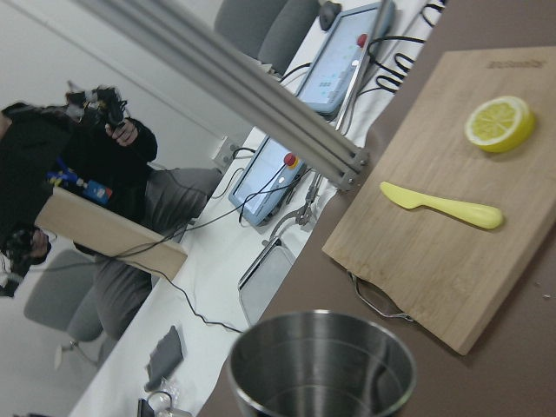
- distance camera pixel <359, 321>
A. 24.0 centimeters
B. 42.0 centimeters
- A. 24.0 centimeters
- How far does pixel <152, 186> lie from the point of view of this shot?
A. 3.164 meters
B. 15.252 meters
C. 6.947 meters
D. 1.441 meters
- D. 1.441 meters
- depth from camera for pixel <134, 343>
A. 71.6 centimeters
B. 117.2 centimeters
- B. 117.2 centimeters
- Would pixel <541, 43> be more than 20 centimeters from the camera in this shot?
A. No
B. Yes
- B. Yes
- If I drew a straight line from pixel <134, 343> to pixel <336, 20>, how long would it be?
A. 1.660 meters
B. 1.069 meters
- B. 1.069 meters
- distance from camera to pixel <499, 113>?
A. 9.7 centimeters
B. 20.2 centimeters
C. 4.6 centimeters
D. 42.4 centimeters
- D. 42.4 centimeters
